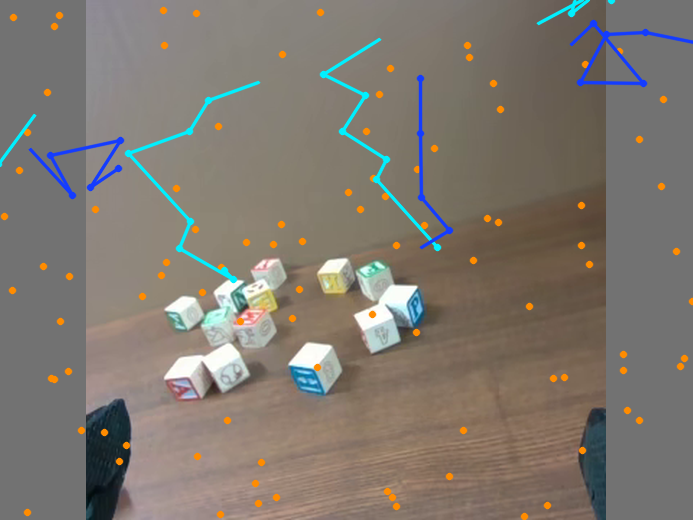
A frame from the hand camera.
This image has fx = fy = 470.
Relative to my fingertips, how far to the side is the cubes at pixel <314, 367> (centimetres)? left: 3.5 cm
